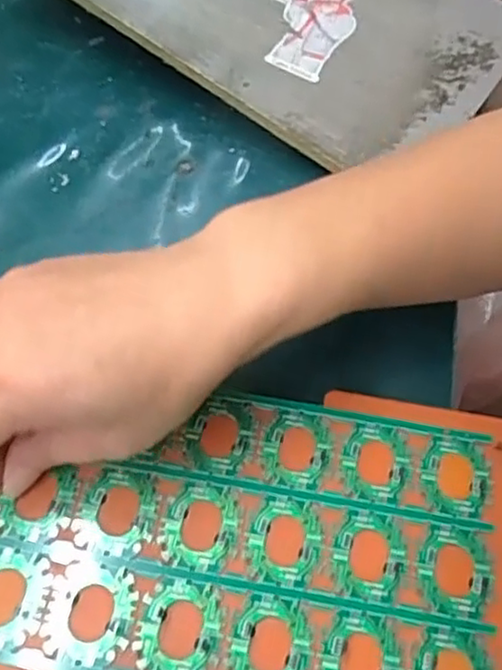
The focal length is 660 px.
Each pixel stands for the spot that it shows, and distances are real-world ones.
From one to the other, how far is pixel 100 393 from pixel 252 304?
6.1 centimetres

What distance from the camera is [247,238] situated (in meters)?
0.249

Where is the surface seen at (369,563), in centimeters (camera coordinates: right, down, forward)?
(4.7, 9.1, 26.4)

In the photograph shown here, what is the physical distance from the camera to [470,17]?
441 mm

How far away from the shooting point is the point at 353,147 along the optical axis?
1.238 ft

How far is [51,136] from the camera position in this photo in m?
0.389

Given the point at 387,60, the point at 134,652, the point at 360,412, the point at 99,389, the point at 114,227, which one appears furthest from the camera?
the point at 387,60

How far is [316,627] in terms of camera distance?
9.86 inches

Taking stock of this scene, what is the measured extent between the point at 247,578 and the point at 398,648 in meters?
0.062

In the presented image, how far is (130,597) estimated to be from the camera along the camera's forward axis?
25.2 cm

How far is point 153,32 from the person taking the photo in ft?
1.287

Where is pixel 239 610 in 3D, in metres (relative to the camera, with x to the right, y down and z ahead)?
(-0.004, 0.105, 0.252)

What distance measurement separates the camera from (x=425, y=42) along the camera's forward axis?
423 mm

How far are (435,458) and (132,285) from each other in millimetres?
150

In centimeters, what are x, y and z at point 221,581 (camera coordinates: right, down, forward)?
(-1.2, 9.6, 25.7)

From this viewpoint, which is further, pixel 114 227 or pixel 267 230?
pixel 114 227

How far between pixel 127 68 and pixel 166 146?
72 millimetres

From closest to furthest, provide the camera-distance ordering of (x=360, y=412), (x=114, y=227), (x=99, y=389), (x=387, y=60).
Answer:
(x=99, y=389)
(x=360, y=412)
(x=114, y=227)
(x=387, y=60)

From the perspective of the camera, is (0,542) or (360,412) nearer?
(0,542)

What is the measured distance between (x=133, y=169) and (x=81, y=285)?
16.8 cm

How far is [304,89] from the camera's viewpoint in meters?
0.391

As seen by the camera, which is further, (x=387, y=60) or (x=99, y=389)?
(x=387, y=60)

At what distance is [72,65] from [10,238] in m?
0.141
